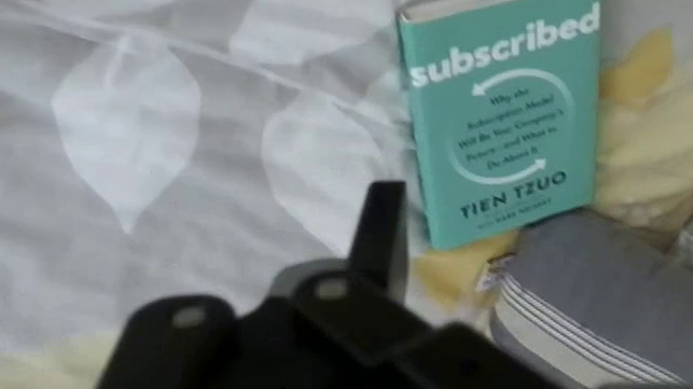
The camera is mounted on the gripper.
[INFO] the grey striped pillow at (x=663, y=306) camera distance (millimetres): 711
[INFO] depth to the surface at (x=405, y=24) (millimetres): 569
[INFO] viewer distance to the surface at (x=585, y=157) (millimetres): 679
[INFO] estimated 3D distance, the surface at (x=405, y=24) to the surface at (x=560, y=376) (millimetres): 398
[INFO] the surface at (x=179, y=225) to the grey striped pillow at (x=663, y=306) dist (millimetres): 433
[INFO] measured depth of the surface at (x=608, y=304) (millimetres): 726
[INFO] depth reading for the surface at (x=179, y=225) (millimetres): 635
